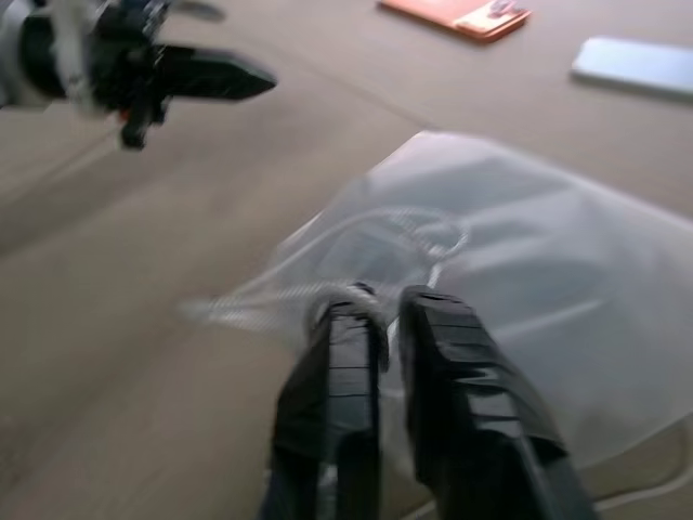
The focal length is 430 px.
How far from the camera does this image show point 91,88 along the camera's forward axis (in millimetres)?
240

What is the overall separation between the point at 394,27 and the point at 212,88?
0.265m

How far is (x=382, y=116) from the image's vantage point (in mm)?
342

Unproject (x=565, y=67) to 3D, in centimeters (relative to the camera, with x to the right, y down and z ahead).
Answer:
(19.5, -16.7, 37.1)

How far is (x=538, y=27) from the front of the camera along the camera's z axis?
0.419m

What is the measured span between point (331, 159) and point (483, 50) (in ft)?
0.692

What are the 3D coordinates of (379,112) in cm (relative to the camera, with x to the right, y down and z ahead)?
(2.9, -11.9, 34.7)

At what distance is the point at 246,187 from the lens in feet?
0.984

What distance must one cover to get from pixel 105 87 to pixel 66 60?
2.2 cm

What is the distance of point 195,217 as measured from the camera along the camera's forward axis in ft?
0.947

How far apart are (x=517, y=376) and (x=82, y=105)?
0.276 meters

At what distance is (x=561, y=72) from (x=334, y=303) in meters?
0.384

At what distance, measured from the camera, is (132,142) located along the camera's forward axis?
0.816 ft

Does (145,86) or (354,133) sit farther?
(354,133)

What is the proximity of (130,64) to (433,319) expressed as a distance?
24.9cm

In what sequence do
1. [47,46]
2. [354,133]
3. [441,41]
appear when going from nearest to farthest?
[47,46] < [354,133] < [441,41]

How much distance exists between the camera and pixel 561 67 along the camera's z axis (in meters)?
0.372

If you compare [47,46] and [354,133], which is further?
[354,133]

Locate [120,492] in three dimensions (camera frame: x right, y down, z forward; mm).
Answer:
(-101, 106, 190)

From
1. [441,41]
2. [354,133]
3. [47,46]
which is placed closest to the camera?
[47,46]

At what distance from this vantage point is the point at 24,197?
1.041ft

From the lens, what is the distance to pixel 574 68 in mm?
359
